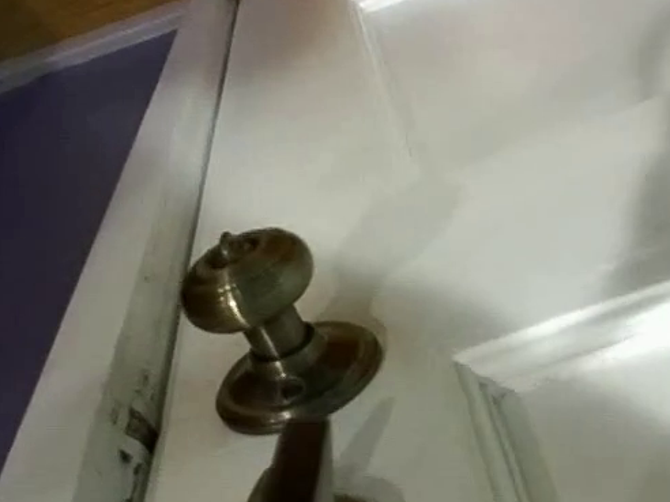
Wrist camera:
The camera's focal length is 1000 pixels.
Okay, the spot at pixel (575, 216) versus the brassy knob at pixel (249, 282): which one's closer to the camera?
The brassy knob at pixel (249, 282)
Okay, the spot at pixel (390, 457) versus the spot at pixel (123, 108): which one's closer to the camera?
The spot at pixel (390, 457)
Okay, the spot at pixel (372, 440) versus the spot at pixel (371, 36): which one's closer to the camera?
The spot at pixel (372, 440)
From this vantage point, how far off is the spot at pixel (234, 310)?
36.3 centimeters
What distance is the spot at pixel (364, 347) from the camera at?
38.6 centimeters
Distance, the brassy knob at pixel (249, 282) to the spot at pixel (364, 347)?
5.5 centimeters
What's the as-the-crow-flies distance from the spot at pixel (123, 108) to the spot at pixel (234, 310)?
59.6 centimeters
how far between the spot at pixel (371, 36) and the spot at pixel (390, 457)
61.3 centimeters
